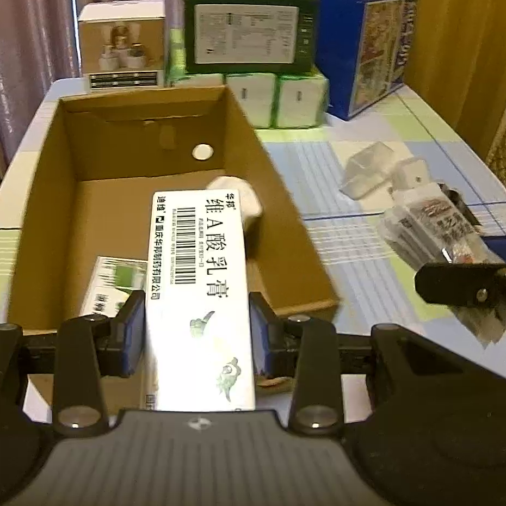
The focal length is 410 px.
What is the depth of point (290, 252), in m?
0.328
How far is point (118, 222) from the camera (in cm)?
49.0
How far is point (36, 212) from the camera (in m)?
0.334
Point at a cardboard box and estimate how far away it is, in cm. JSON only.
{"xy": [247, 19], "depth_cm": 55.0}
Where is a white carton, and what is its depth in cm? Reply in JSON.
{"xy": [198, 336], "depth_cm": 13.4}
